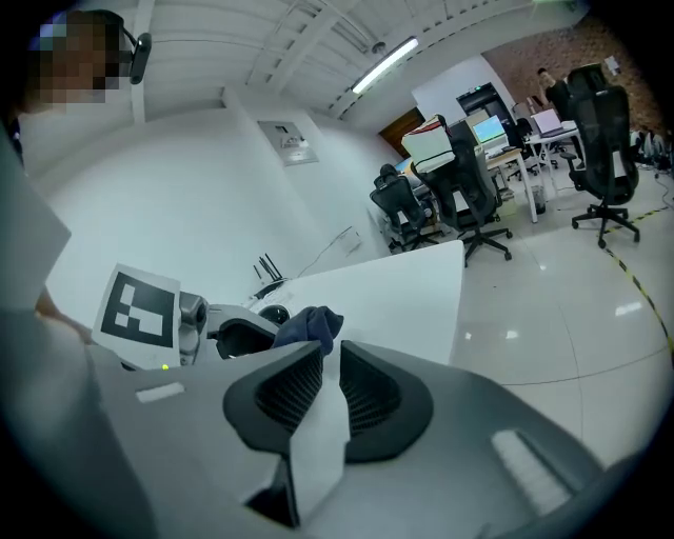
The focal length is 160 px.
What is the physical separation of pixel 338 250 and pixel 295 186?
664 millimetres

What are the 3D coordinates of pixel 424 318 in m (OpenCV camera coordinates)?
(0.123, 0.074, 0.196)

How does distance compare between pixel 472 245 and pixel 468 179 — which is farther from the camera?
pixel 472 245

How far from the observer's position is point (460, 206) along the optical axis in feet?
3.282

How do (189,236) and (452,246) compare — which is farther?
(189,236)

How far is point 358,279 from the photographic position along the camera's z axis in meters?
0.437

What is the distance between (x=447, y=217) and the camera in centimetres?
115.8

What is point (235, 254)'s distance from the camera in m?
1.044

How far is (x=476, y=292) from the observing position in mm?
915

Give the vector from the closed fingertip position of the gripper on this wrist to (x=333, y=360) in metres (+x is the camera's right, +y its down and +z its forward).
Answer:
(0.004, 0.092, 0.112)

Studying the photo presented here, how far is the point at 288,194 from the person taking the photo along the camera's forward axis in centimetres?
122.7

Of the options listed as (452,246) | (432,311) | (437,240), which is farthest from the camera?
(437,240)

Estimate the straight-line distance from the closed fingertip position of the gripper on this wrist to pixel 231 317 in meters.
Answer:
0.120

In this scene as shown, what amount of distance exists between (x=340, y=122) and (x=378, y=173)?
1279 mm

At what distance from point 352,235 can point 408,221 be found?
2.102ft

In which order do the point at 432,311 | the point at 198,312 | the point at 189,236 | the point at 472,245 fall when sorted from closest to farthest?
the point at 198,312
the point at 432,311
the point at 189,236
the point at 472,245

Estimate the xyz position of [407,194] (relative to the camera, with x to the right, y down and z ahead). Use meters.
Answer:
(0.744, -0.731, 1.495)

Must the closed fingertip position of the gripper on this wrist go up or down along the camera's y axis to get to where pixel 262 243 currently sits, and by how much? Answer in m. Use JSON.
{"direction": "up", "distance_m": 0.218}

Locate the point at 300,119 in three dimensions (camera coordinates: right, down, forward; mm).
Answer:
(-404, -1693, 1453)

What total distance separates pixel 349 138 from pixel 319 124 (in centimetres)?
65.7

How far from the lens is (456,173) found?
916mm

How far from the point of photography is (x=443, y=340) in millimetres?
151

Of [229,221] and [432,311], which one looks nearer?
[432,311]

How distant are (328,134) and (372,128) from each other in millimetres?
1958

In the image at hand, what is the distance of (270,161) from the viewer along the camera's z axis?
3.804 feet

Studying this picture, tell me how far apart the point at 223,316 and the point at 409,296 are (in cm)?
27.1

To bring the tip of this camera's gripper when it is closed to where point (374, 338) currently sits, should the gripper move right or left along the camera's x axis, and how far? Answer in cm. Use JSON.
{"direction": "right", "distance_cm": 6.4}
